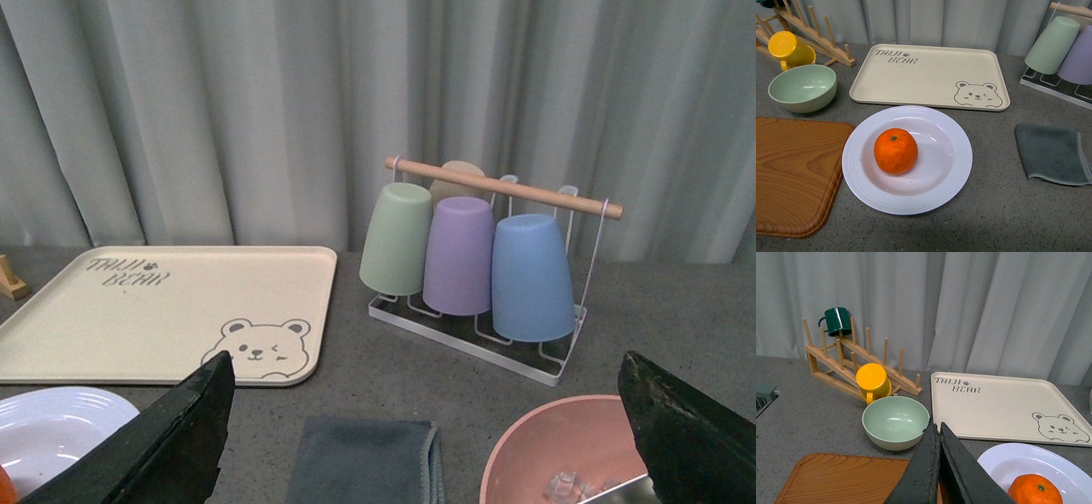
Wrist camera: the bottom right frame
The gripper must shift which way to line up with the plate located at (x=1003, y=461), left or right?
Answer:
Right.
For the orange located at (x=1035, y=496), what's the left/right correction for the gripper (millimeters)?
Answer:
Right: 163 millimeters.
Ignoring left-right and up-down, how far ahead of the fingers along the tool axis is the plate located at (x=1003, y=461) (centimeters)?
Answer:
21.5 centimeters.
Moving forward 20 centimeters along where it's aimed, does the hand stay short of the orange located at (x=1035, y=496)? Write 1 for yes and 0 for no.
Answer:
0
